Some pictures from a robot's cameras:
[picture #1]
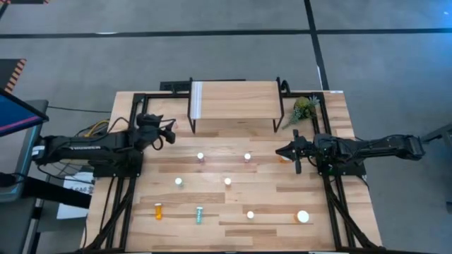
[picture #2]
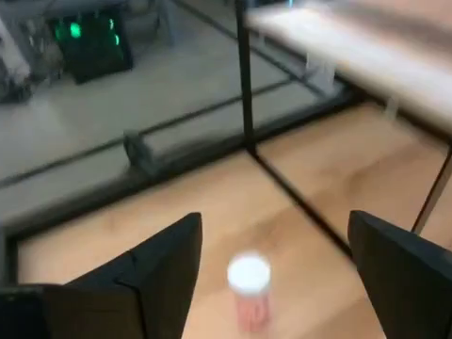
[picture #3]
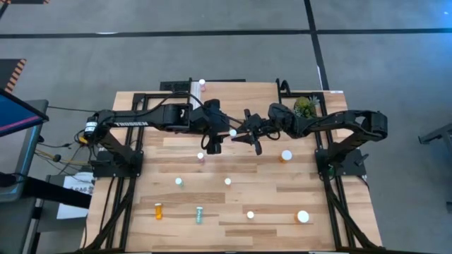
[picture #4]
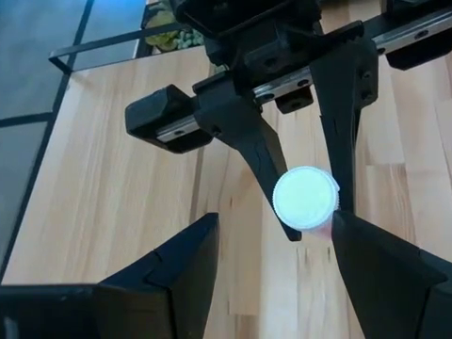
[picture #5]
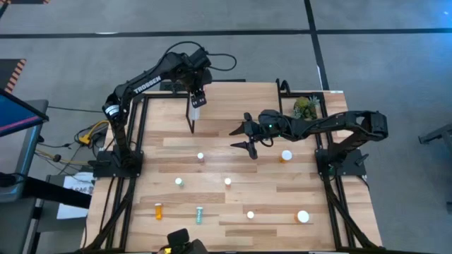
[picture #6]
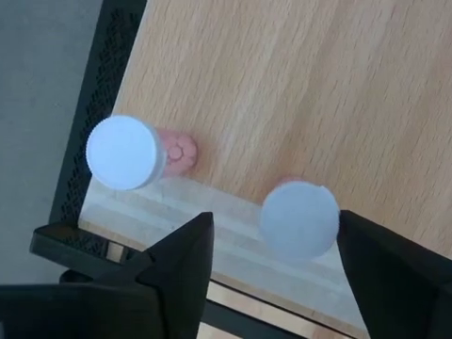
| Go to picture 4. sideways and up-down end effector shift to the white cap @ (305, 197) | 0.014 m right / 0.003 m up |
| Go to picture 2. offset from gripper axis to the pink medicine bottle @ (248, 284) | 0.009 m left / 0.066 m down |
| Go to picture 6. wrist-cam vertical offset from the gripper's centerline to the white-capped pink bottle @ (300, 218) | 0.007 m up |
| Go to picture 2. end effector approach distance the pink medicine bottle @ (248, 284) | 0.047 m |
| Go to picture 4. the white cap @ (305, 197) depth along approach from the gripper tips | 0.018 m |
